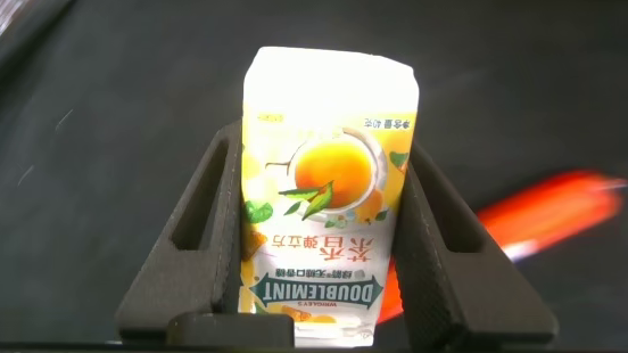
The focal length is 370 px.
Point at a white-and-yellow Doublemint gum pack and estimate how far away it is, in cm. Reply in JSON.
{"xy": [330, 100], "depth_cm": 8.3}
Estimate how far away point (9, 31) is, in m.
0.158
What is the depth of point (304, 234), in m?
0.094
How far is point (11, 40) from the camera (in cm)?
15.9
